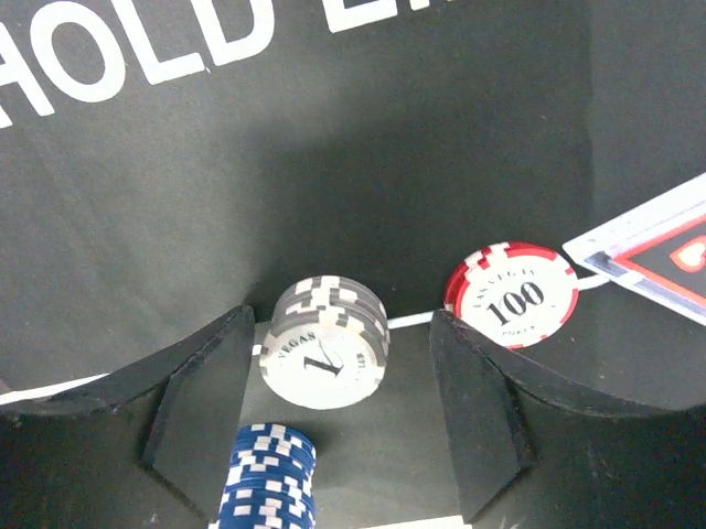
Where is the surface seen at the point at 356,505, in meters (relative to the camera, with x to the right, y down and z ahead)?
(0.003, 0.120, 0.213)

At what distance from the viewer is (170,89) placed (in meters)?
0.11

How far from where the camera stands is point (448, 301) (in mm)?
145

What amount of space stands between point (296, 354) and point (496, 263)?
68mm

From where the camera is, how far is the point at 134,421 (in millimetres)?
67

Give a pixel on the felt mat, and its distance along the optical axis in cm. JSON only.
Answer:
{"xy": [332, 165], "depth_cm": 12.4}

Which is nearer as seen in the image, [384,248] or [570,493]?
[570,493]

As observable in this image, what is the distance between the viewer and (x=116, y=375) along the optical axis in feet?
0.29

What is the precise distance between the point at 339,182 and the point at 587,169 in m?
0.07

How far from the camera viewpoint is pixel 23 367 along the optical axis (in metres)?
0.16

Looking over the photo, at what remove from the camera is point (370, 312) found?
13.6 centimetres

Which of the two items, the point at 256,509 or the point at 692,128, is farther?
the point at 256,509

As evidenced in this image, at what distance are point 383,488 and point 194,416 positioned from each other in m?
0.14

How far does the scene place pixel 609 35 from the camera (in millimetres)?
106

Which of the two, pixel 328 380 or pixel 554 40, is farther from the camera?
pixel 328 380

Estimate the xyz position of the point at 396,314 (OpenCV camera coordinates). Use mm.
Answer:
(16, 18, 151)

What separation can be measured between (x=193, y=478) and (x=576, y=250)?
0.404 feet

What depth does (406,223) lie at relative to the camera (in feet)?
0.44
